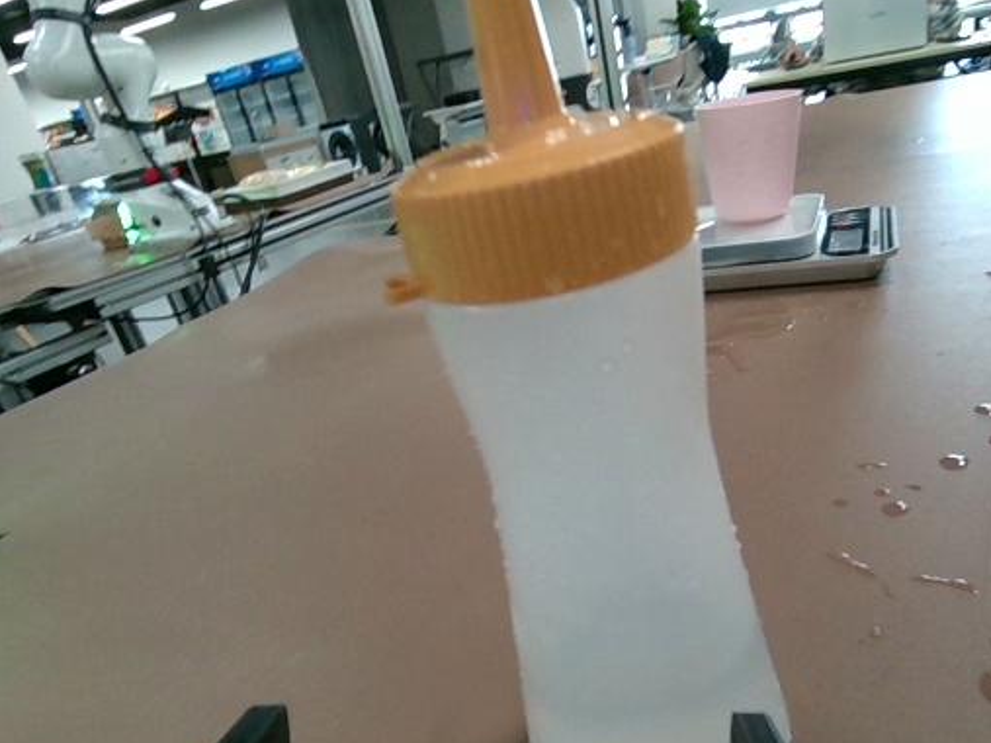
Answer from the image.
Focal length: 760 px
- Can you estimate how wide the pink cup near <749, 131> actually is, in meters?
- 0.065 m
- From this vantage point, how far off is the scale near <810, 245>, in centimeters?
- 52.3 cm
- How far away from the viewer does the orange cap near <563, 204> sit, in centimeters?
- 11.2 cm
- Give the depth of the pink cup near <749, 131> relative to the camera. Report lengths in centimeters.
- 52.6 cm
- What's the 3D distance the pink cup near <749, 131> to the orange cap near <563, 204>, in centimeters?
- 47.3 cm
